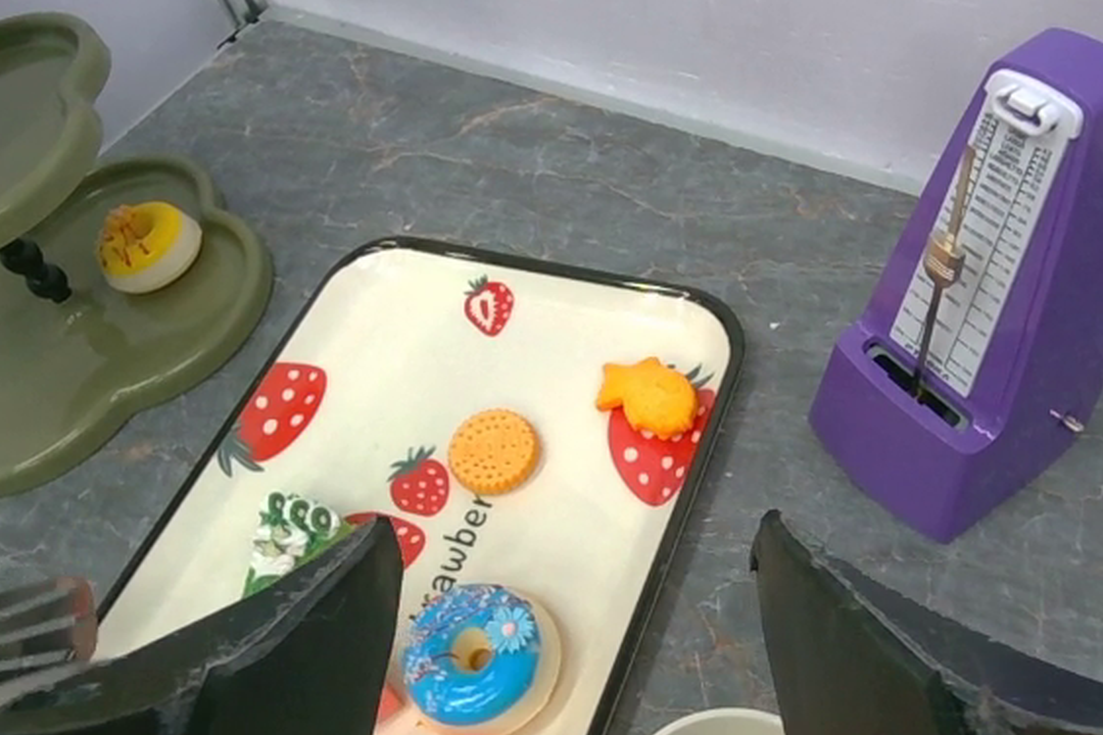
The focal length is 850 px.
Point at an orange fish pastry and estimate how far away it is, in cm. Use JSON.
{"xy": [643, 389], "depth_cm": 43.5}
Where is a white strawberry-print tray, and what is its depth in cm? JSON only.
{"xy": [441, 332], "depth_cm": 50.2}
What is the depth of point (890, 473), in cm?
38.2
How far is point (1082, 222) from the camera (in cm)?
27.3
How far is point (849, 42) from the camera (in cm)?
48.4
